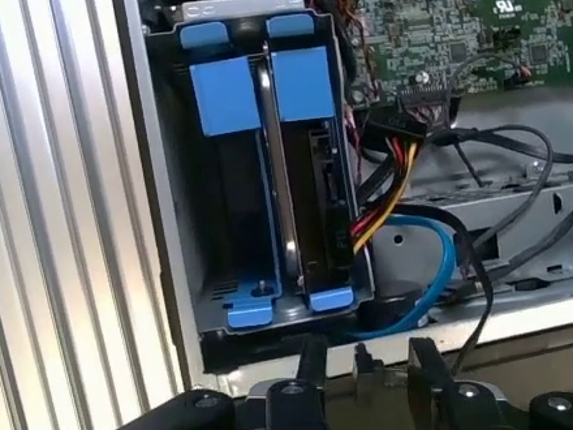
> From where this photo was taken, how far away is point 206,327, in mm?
195mm.
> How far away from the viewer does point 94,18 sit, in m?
0.341m.
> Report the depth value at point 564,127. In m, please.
0.350m.
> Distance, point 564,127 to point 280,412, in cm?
33.5cm.
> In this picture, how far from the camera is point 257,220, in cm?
33.5cm.
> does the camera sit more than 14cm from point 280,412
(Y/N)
N.
